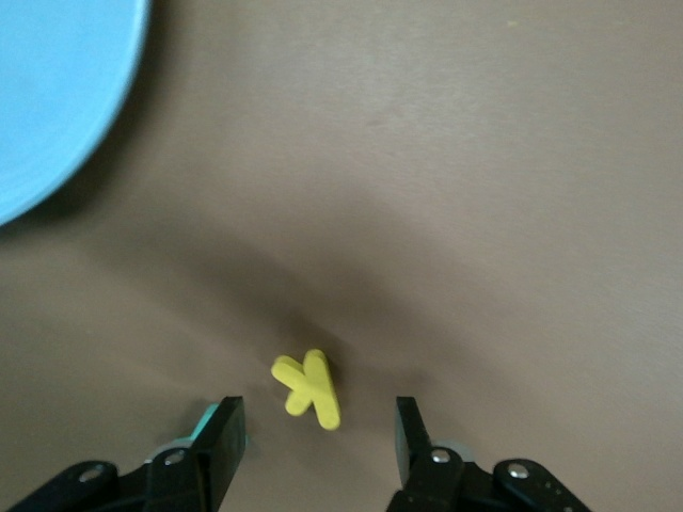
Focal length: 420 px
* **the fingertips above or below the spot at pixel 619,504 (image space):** above
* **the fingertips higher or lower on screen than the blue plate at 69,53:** lower
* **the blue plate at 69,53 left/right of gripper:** left
